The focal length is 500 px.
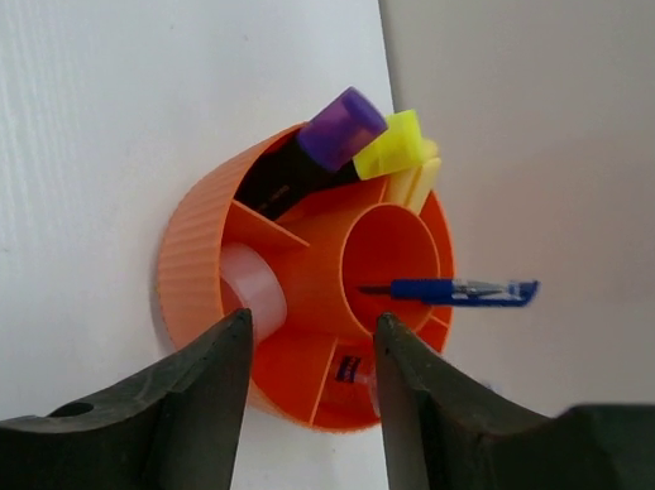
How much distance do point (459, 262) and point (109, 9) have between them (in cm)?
27.9

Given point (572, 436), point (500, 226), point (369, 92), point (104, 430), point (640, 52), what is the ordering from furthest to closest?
point (369, 92), point (500, 226), point (640, 52), point (104, 430), point (572, 436)

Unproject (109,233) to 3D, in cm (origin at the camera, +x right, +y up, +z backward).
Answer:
(-11.4, 0.6, -26.0)

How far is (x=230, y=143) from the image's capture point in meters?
0.308

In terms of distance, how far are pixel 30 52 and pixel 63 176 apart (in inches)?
2.43

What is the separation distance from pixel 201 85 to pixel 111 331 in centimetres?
15.1

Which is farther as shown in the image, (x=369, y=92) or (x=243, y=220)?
(x=369, y=92)

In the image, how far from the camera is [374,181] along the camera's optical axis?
25.0 cm

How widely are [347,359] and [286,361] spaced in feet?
0.094

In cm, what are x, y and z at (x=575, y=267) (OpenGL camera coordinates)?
(15.3, -1.4, -30.2)

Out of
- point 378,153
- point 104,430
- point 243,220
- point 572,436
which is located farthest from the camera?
point 378,153

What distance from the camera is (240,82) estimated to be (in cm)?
31.6

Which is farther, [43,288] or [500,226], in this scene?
[500,226]

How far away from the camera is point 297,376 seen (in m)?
0.225

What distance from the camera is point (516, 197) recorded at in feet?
1.080

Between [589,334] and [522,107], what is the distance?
0.485 ft

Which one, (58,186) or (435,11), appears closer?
(58,186)

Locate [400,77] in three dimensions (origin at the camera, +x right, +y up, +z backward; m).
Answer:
(0.058, 0.133, -0.397)

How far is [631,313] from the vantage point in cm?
27.9

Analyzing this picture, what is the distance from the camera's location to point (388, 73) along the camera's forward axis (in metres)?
0.406

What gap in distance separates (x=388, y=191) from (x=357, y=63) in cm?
16.9

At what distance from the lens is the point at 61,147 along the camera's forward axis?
0.249m

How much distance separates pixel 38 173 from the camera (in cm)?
24.2
